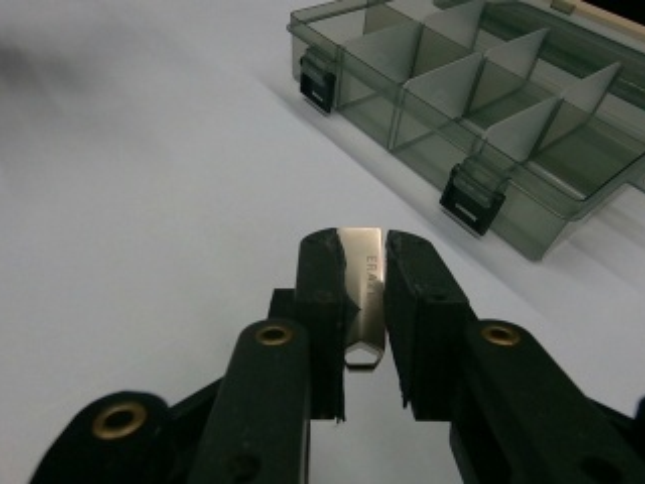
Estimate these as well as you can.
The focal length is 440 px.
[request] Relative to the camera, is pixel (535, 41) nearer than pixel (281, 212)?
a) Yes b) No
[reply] b
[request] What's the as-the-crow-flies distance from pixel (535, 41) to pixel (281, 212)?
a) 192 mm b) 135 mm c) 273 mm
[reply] a
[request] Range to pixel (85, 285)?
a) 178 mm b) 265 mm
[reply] a
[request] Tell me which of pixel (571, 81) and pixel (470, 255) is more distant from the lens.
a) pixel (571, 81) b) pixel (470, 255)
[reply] a
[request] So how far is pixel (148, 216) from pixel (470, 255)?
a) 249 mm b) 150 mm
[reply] b
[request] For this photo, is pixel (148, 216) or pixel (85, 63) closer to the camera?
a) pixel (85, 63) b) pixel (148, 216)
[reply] b
